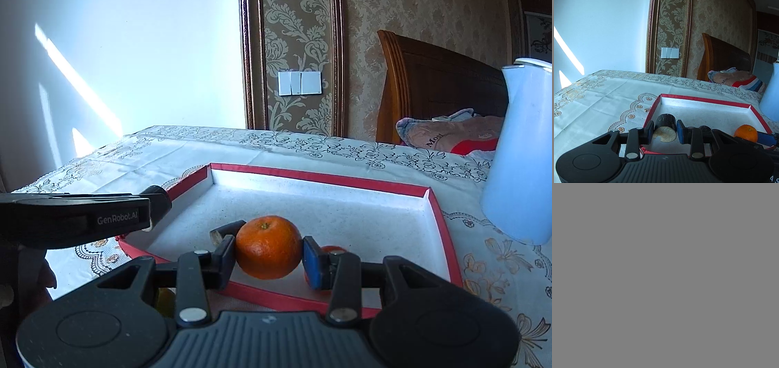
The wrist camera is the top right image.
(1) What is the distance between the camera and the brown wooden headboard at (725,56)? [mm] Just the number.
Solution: 1273
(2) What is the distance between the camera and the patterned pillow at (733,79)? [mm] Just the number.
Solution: 996
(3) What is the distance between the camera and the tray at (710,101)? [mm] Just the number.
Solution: 312
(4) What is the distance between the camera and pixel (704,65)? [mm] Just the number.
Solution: 1118
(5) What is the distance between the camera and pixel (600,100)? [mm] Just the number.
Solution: 315
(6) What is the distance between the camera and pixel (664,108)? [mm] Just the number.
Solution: 309
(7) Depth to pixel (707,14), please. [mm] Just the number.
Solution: 984
